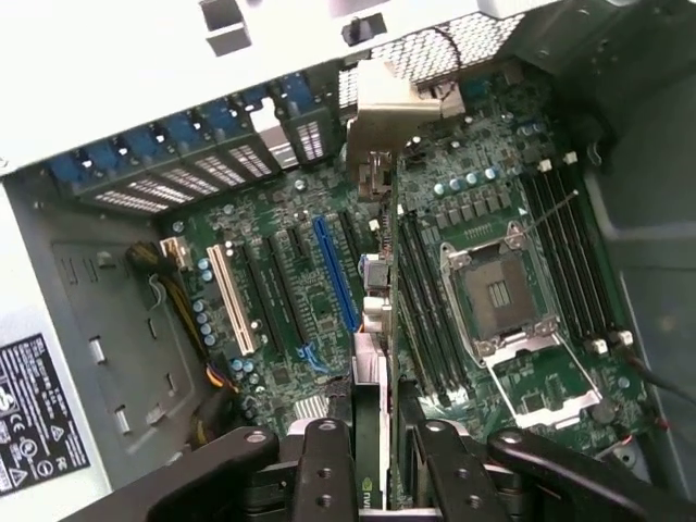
Q1. Camera-wise, the gpu seen at (372, 327) or the empty processor socket seen at (506, 294), which is closer?
A1. The gpu

Q2. Estimate the real-world distance between the spot at (339, 491) and the empty processor socket seen at (506, 294). Report lengths in inches.
A2. 11.3 inches

Q3. Estimate depth: the spot at (75, 203). Report lengths in inches.
A3. 9.3 inches

Q4. Depth of the spot at (421, 438) from the viewer? Report lengths in inches.
A4. 4.0 inches

Q5. Does the camera see the spot at (401, 402) at a greater distance than the spot at (339, 491)?
A5. Yes

